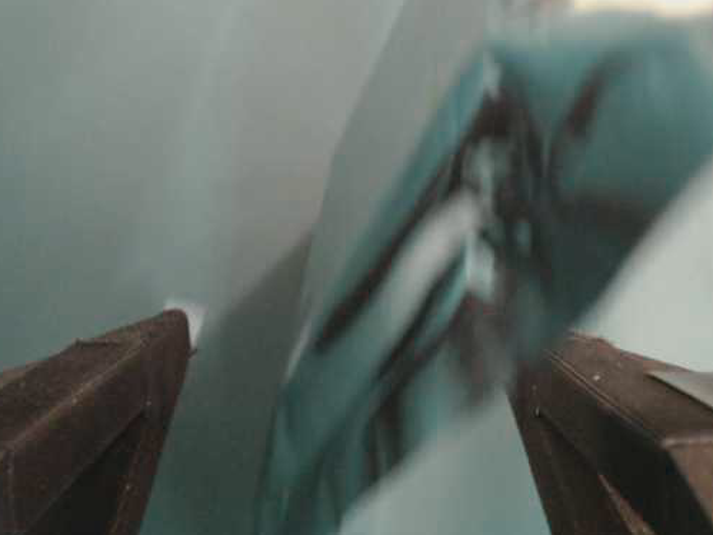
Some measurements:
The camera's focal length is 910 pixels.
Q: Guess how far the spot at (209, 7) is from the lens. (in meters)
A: 0.214 m
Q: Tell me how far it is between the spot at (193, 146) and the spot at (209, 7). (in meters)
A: 0.040 m
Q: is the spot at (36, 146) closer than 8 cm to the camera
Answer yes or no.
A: no
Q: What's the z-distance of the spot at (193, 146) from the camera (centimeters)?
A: 19.4 cm
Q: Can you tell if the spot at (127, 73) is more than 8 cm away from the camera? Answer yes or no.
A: yes
